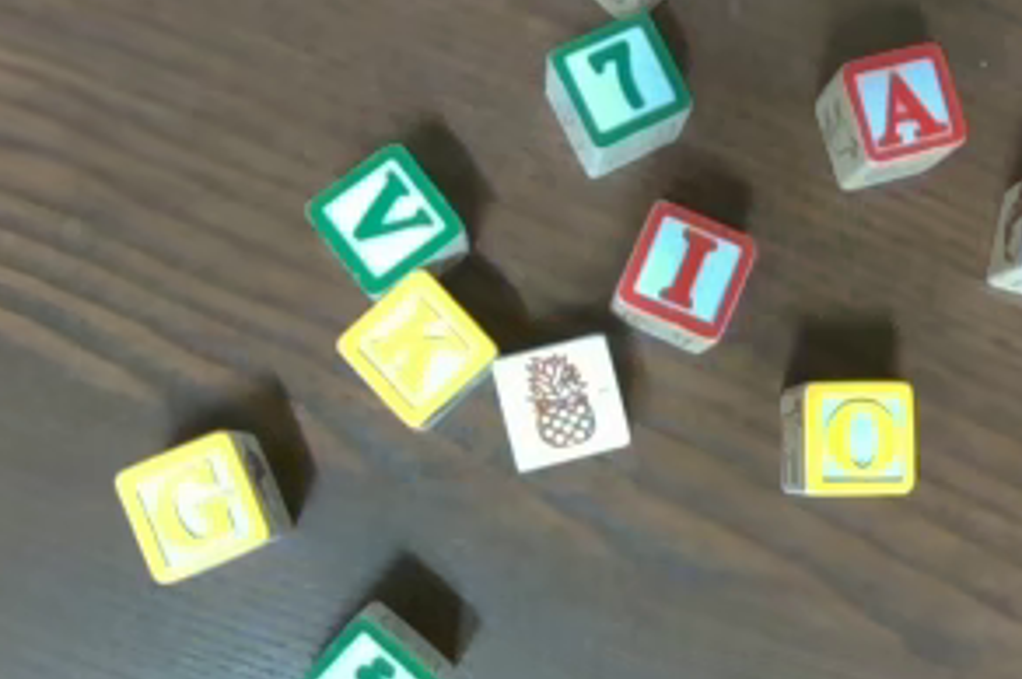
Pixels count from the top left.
A tight bounding box around the yellow cube at (845, 418) must grow to also include the yellow-faced cube at (418, 348). Which side edge has to be pushed outward, the right or left one? Answer: left
Is the list [the yellow cube at (845, 418), the yellow-faced cube at (418, 348)] already sorted by image x from smallest to largest, with x growing rightward? Answer: no
